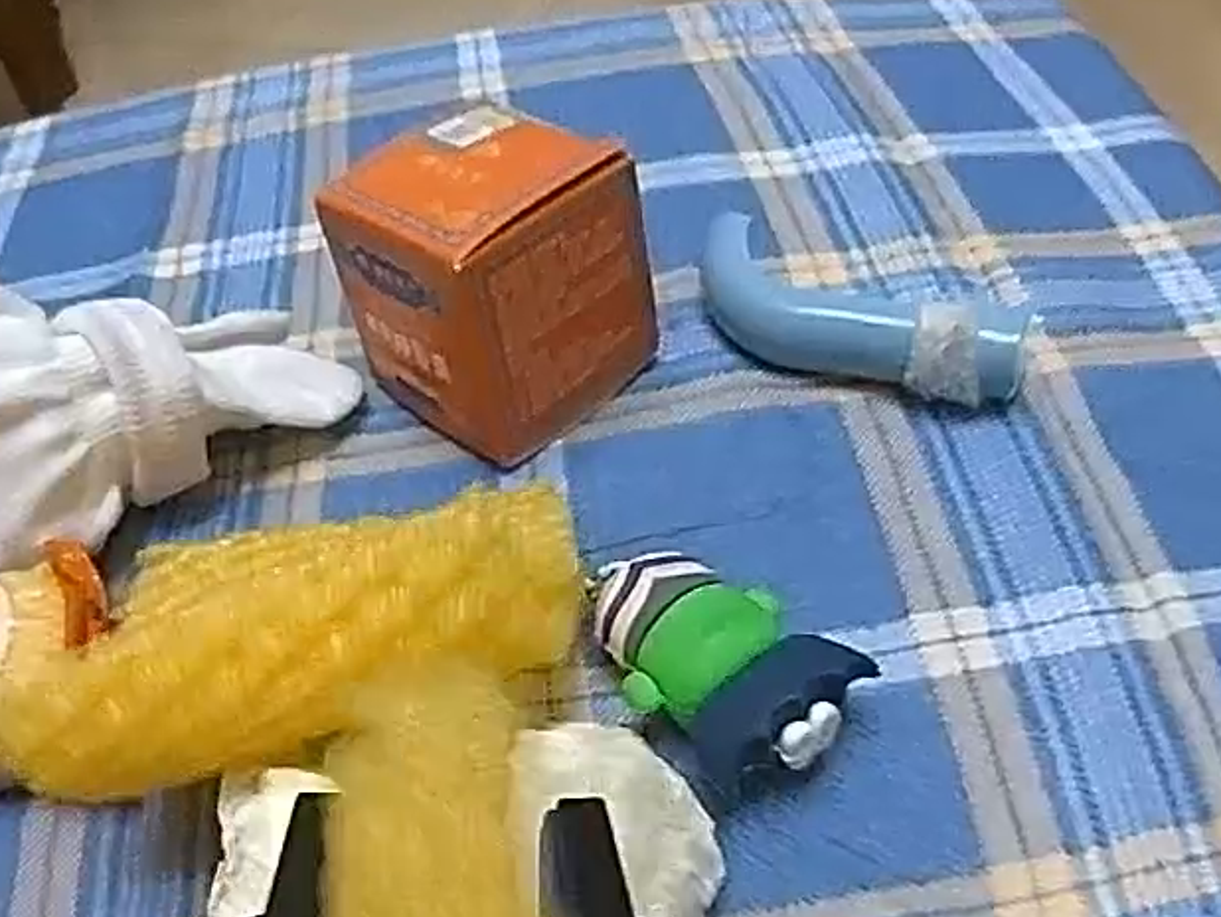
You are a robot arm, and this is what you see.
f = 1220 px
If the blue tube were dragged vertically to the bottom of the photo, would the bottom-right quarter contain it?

yes

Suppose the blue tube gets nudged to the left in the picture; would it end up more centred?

yes

